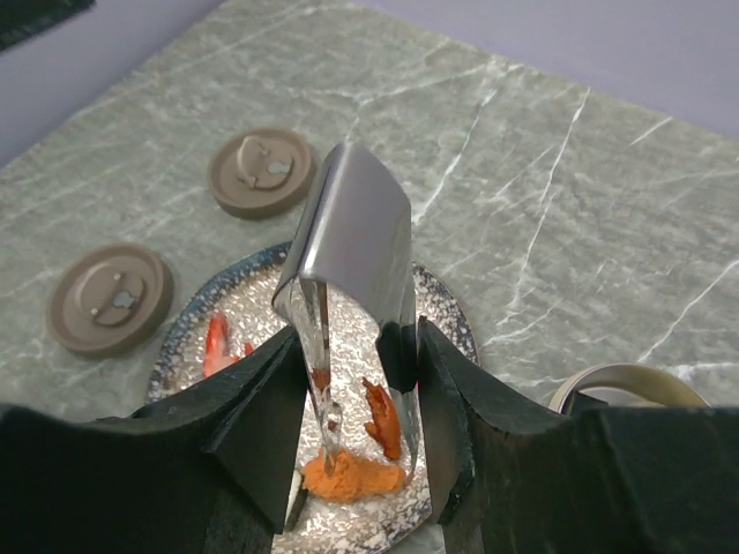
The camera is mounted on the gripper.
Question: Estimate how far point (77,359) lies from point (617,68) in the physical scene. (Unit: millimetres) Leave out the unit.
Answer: 628

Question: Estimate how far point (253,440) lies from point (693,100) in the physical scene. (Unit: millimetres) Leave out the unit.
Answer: 564

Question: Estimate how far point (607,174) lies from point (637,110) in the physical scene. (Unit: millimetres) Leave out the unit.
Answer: 105

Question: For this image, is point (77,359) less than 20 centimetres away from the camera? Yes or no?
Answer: No

